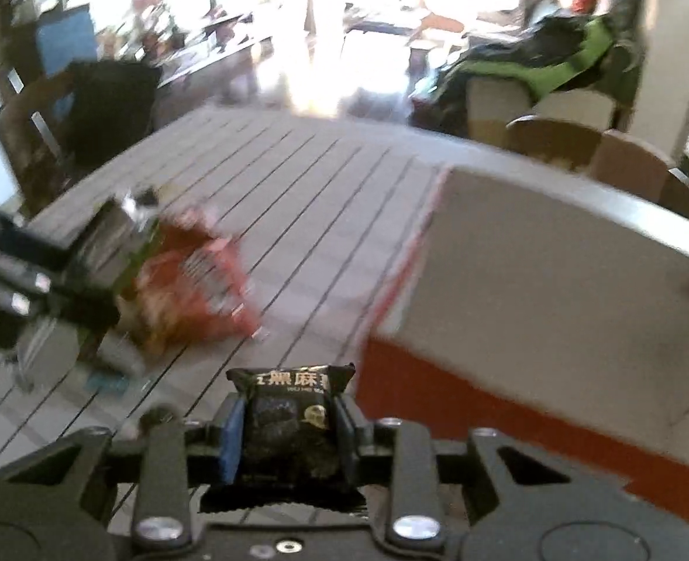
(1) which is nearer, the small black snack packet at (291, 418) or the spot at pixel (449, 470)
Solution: The spot at pixel (449, 470) is closer to the camera.
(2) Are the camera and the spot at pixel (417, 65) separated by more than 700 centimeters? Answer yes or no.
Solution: No.
